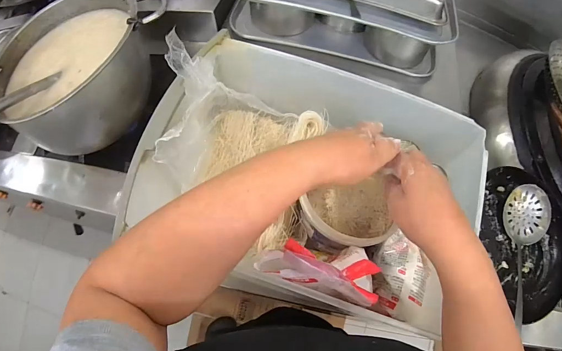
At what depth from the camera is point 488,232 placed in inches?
21.31

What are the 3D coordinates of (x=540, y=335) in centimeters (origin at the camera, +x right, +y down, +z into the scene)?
(52.9, 28.3, 47.0)

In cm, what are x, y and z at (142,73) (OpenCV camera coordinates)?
(-25.5, -20.2, 58.4)

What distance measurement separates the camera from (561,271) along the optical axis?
1.473 feet

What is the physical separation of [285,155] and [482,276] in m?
0.206

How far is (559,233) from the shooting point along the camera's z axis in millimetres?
501

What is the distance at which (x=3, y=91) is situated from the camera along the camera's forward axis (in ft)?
1.583

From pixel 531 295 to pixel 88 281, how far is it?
0.704 metres

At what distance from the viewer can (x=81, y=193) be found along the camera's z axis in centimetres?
72.8

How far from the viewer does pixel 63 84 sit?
0.493 metres

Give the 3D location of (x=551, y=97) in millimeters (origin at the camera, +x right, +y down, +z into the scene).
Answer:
(569, -204, 538)

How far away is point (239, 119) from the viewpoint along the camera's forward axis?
550 millimetres

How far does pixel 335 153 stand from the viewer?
0.287 meters

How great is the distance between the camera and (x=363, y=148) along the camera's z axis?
29.8 centimetres
